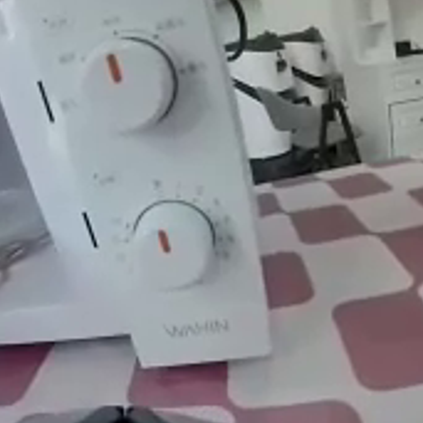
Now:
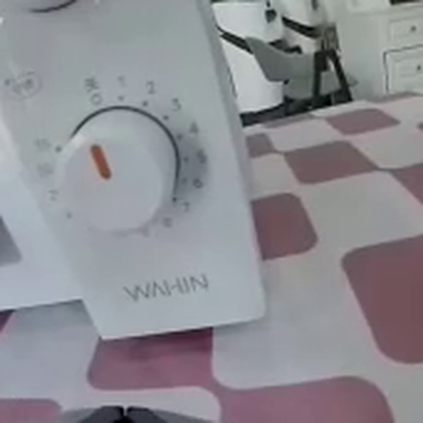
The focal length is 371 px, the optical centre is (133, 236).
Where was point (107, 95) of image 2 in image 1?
[168, 192]
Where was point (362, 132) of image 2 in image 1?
[358, 196]
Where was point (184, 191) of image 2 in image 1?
[217, 261]
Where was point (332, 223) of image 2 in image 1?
[327, 279]
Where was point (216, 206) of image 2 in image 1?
[239, 272]
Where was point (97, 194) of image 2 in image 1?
[159, 263]
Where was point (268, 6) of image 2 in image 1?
[279, 56]
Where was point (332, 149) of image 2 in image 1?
[331, 212]
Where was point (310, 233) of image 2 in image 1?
[308, 287]
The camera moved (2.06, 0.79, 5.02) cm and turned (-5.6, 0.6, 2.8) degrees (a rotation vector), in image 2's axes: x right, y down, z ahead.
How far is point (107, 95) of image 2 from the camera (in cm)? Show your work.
Same point in image 1: (168, 192)
Lens distortion: too large to triangulate
Depth by eye ≈ 11.3 cm
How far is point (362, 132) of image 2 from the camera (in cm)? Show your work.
Same point in image 1: (358, 196)
Lens distortion: too large to triangulate
Depth by eye ≈ 31.1 cm
